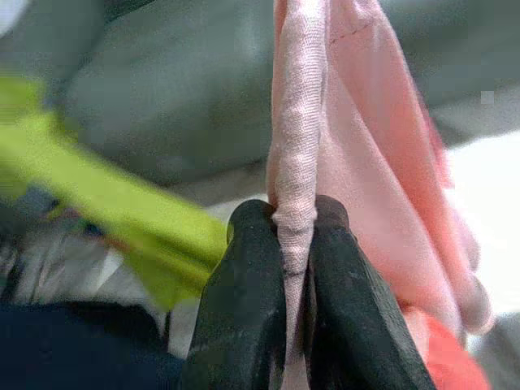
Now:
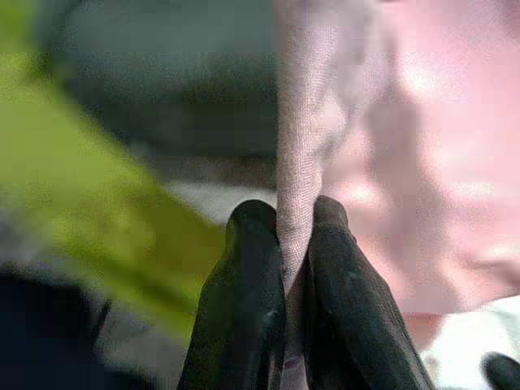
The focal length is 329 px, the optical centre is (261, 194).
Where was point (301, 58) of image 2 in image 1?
moved
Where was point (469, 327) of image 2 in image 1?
[507, 247]
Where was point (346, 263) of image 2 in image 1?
on the gripper
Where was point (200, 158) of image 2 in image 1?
[211, 176]
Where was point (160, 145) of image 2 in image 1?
[173, 175]
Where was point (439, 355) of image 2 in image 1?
[487, 281]
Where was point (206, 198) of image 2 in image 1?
[228, 210]
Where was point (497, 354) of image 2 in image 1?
out of view
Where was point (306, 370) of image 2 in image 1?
on the gripper
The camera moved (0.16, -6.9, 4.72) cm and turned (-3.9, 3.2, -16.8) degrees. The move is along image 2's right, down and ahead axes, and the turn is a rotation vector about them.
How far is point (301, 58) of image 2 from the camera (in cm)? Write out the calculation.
Same point in image 1: it moved, so can't triangulate
Estimated depth ≈ 6.5 cm
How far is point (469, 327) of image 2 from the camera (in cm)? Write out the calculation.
Same point in image 1: (507, 247)
Lens distortion: small
With the camera's turn undone = (507, 247) rotated by (3.9, -3.2, 16.8) degrees = (455, 285)
Disparity in y = 285 − 327 = -42 px
Pixels from centre = 285 − 194 = 91 px
Depth = (focal length × move down − pixels from centre × move ahead) ÷ disparity = (329 × (-6.9) − 91 × 4.72) ÷ (-42) = (-2270.1 − 429.52) ÷ (-42) = -2699.62 ÷ (-42) = 64.3 cm
